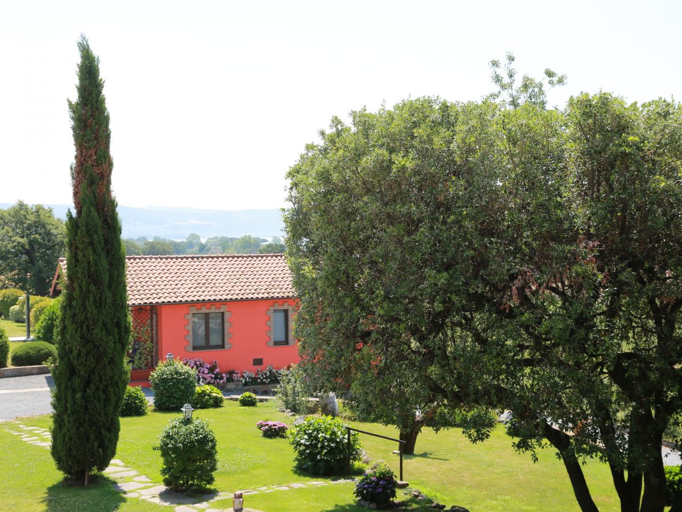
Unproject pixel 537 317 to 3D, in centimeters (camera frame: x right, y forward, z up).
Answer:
(257, 852, -80)

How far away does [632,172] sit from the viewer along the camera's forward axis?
26.8 feet

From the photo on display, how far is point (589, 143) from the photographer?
8.49 meters

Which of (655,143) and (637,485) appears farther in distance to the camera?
(637,485)

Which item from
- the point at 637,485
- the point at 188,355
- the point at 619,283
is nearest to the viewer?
the point at 619,283

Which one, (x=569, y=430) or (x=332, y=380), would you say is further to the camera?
(x=332, y=380)

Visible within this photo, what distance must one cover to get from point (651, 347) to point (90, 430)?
31.7 ft

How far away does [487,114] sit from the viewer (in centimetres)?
1000

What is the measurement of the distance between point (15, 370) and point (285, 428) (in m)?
14.0

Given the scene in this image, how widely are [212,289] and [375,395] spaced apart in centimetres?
1719

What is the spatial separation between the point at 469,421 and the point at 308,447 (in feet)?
19.2

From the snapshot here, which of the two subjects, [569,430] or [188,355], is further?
[188,355]

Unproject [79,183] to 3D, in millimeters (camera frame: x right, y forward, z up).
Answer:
(-4984, 12600, 1380)

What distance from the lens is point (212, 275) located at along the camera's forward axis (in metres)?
27.2

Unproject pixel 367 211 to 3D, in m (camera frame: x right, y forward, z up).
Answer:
(0.40, 9.60, 0.64)

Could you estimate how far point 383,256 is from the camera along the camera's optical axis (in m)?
9.47

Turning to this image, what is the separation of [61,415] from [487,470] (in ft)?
33.9

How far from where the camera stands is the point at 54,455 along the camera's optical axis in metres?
12.3

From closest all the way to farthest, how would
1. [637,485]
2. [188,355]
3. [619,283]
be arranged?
[619,283] < [637,485] < [188,355]

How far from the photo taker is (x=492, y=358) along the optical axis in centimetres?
892

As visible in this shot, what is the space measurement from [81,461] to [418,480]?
7389 mm

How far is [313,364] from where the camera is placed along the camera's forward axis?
1108 cm

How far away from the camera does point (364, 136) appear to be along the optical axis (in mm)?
10761
